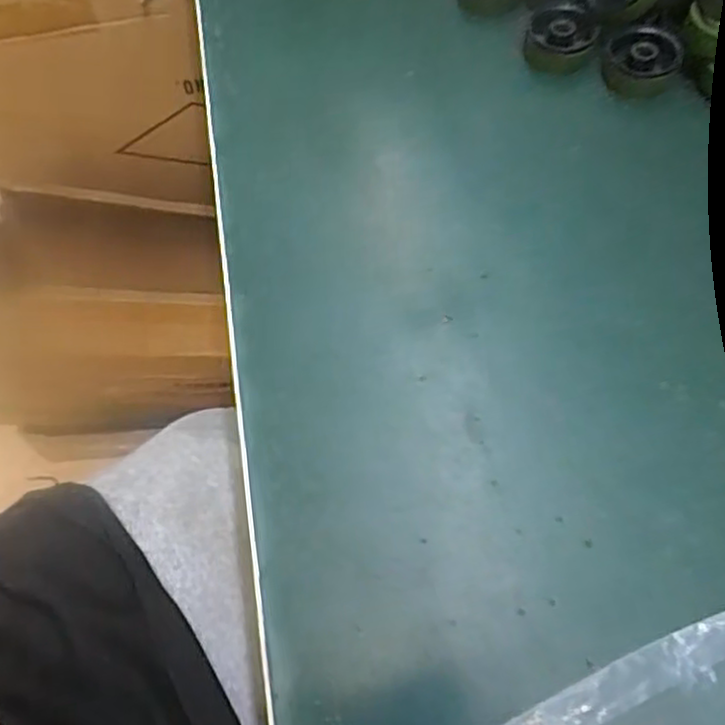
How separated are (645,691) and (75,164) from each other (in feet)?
3.144

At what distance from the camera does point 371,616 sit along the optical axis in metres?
0.176

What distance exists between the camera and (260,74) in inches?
10.61

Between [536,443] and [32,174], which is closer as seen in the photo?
[536,443]

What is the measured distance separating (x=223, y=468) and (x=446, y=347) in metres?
0.235

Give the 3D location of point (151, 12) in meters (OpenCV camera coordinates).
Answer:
(-0.227, -0.377, 0.760)

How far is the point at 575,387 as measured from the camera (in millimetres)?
204

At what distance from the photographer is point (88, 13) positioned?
29.71 inches

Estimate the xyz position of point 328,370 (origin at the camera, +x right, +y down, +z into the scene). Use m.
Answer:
(-0.010, 0.002, 0.209)

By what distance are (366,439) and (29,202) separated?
0.798 meters

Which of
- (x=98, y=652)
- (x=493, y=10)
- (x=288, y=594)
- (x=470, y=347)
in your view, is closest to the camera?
(x=288, y=594)

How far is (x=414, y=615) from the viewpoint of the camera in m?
0.176

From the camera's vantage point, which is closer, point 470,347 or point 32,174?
point 470,347

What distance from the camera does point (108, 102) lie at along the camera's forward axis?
0.856 metres

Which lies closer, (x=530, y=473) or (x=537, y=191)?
(x=530, y=473)

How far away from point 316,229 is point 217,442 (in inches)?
8.60

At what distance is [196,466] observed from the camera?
408mm

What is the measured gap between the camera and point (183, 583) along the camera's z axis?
365 millimetres

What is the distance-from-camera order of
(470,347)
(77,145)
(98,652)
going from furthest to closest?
(77,145), (98,652), (470,347)

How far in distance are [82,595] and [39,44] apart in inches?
26.11

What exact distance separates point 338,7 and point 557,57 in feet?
0.305

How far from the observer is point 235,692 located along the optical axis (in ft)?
1.148

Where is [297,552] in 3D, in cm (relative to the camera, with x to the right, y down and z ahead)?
(-1.7, 5.0, 18.4)
